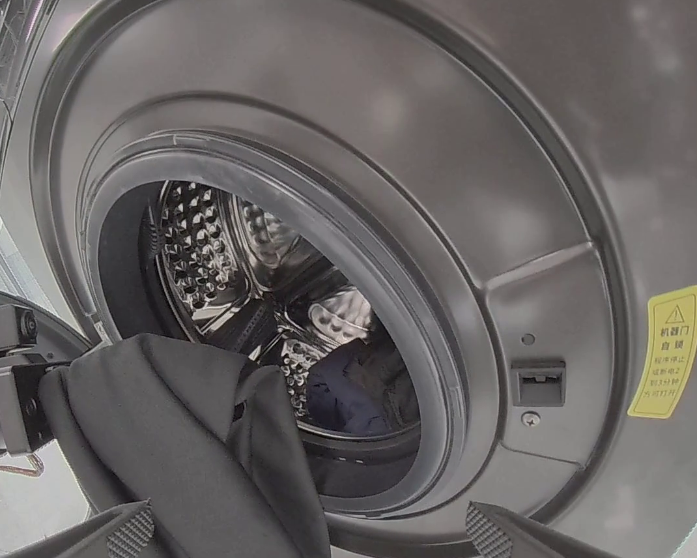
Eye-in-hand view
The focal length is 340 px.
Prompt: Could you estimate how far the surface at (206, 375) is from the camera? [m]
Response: The surface at (206, 375) sits 0.189 meters from the camera.

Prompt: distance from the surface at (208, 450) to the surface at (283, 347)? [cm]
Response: The straight-line distance between the surface at (208, 450) and the surface at (283, 347) is 41.8 centimeters.

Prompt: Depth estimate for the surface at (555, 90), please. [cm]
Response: The estimated depth of the surface at (555, 90) from the camera is 8.2 centimeters.

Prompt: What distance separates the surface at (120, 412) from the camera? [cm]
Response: The surface at (120, 412) sits 15.8 centimeters from the camera.

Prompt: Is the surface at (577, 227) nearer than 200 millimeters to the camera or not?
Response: yes

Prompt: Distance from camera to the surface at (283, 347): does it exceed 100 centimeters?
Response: no

